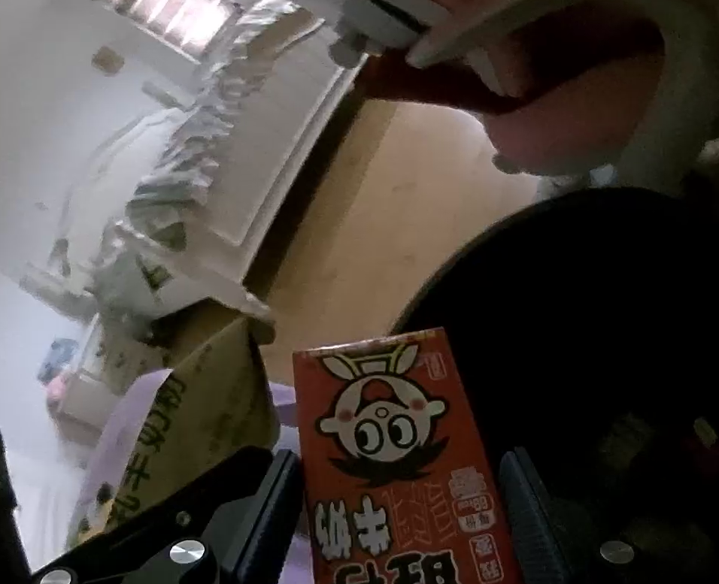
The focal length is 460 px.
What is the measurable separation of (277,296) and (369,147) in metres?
0.750

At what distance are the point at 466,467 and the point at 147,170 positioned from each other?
13.065 ft

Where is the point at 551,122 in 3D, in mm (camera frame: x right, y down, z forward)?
(185, -173, 412)

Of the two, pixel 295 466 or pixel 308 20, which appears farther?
pixel 308 20

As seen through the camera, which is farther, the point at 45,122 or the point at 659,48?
the point at 45,122

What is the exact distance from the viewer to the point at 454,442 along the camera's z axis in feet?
0.350

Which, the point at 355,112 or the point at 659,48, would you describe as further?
the point at 355,112

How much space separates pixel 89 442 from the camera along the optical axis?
2491mm

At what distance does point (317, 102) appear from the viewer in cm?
215.0

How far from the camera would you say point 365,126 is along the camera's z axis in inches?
84.40

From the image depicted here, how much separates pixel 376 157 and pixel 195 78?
113.84 inches

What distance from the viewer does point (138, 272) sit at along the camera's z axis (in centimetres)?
224.7

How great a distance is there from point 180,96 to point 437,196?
11.182 ft

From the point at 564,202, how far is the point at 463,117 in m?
1.340

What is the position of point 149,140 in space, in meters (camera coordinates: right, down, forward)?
(-1.790, -1.333, 3.543)

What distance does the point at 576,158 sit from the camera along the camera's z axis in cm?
41.8

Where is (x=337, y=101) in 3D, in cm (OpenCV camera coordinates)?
(-12.4, -97.5, 223.9)

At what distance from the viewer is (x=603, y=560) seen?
0.063m

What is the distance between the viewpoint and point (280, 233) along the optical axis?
2.214 metres

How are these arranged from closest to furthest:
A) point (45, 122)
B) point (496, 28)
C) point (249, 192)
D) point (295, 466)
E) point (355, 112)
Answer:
point (295, 466) → point (496, 28) → point (249, 192) → point (355, 112) → point (45, 122)

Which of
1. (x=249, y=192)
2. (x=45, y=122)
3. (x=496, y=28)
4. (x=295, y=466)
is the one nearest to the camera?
(x=295, y=466)

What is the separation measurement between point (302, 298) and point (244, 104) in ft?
3.025

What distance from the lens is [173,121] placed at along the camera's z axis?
3678 mm
